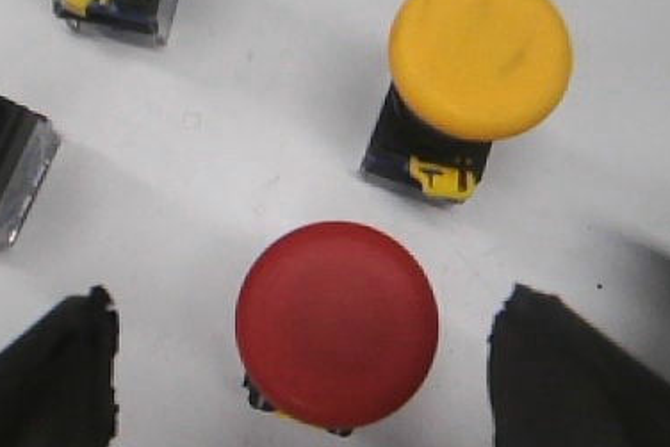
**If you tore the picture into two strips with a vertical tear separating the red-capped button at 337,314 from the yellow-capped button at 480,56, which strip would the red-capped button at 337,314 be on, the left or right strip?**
left

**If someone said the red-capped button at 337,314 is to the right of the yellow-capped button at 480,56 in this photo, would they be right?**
no

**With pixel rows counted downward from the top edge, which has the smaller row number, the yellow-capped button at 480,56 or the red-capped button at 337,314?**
the yellow-capped button

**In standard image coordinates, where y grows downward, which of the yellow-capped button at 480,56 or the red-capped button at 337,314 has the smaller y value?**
the yellow-capped button

